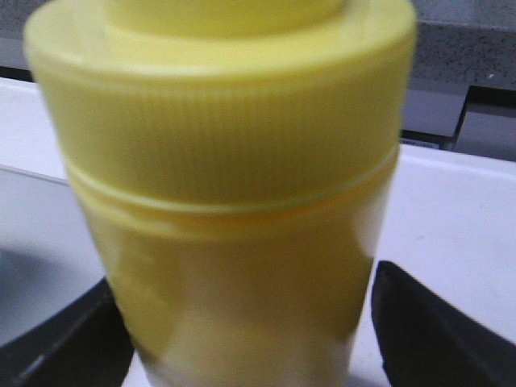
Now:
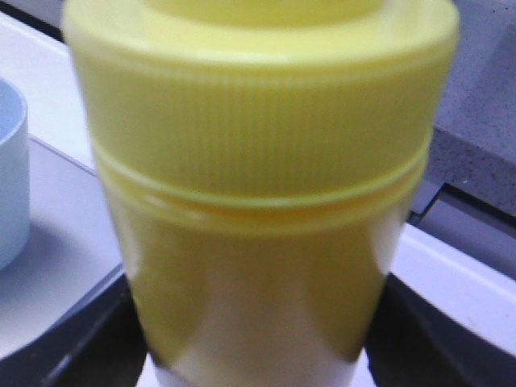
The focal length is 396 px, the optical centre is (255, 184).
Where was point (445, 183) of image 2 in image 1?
[470, 86]
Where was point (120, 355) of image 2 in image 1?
on the gripper
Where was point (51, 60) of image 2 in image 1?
[27, 100]
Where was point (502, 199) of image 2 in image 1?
out of view
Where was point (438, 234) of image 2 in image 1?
[479, 150]
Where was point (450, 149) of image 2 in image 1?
[461, 44]
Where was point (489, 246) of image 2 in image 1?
out of view
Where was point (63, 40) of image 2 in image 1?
[36, 80]
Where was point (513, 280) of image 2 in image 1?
out of view
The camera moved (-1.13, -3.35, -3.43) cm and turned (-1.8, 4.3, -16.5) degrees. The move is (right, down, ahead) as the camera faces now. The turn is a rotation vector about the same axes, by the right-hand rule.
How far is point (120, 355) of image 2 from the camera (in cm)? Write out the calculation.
Match in image 1: it moves with the camera, so can't triangulate
Depth by eye ≈ 8.2 cm
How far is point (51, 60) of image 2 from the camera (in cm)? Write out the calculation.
Match in image 1: (27, 100)
Lens distortion: small
Corrected for the turn = (27, 100) rotated by (1.8, -4.3, 16.5) degrees = (21, 14)
Disparity in y = 14 − 60 = -46 px
Pixels from centre = 14 − 184 = -170 px
Depth = (focal length × move down − pixels from centre × move ahead) / disparity = (396 × (-3.35) − (-170) × (-3.43)) / (-46) = (-1326.6 − 583.1) / (-46) = -1909.7 / (-46) = 41.5 cm
